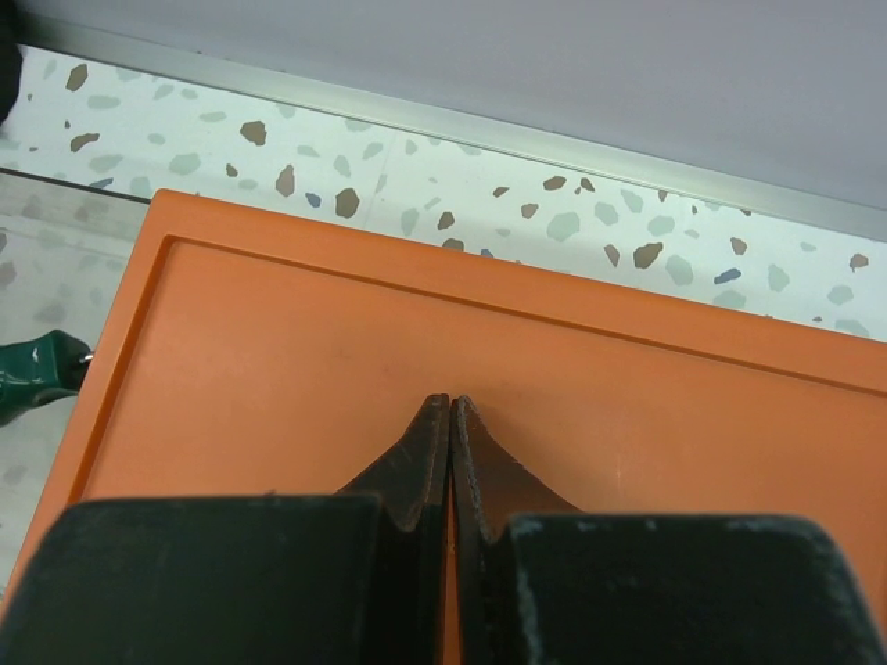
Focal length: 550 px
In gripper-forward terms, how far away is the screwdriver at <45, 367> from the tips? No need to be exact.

roughly 4 centimetres

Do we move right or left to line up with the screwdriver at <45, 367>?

left

